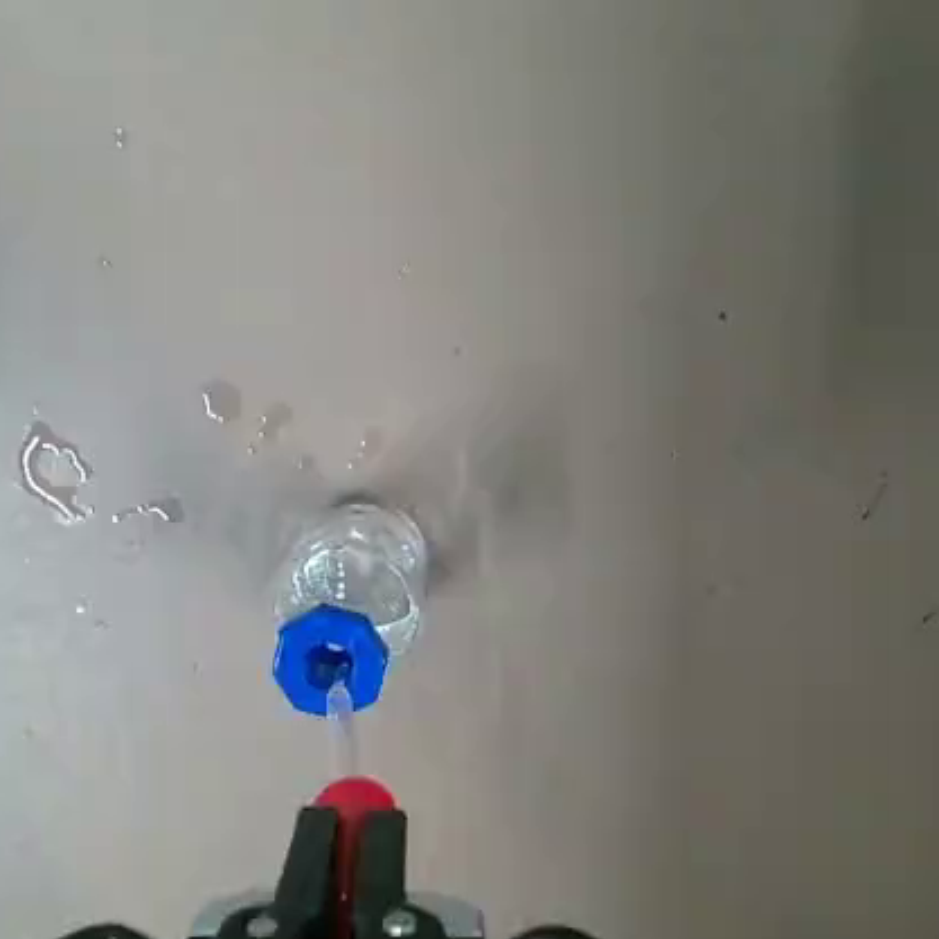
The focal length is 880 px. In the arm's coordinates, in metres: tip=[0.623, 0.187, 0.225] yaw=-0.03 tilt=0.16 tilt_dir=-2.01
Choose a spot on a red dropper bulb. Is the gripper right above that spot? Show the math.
Red dropper bulb: at (347, 796)
Spot straight below the gripper: (409, 580)
Offset right in the image ≈ -0.001 m
Offset up in the image ≈ 0.008 m, after correcting for the viewing angle (in raw pixels, the point is below the landing spot)
Image right, in the arm's axes = (cos(yaw), sin(yaw)) = (cos(-0.03), sin(-0.03)) = (1.000, -0.030)
Image up, in the arm's axes = (-sin(yaw), cos(yaw)) = (0.030, 1.000)
Move = offset right × image right + offset up × image up = -0.001 × (1.000, -0.030) + 0.008 × (0.030, 1.000) = (-0.001, 0.008) m
Target = tip + move = (0.623, 0.187) + (-0.001, 0.008) = (0.622, 0.195) m
Distance to move = √((-0.001)² + 0.008²) = 0.008 m
Lined up (within 0.02 m)? 0.008 < 0.02, so yes
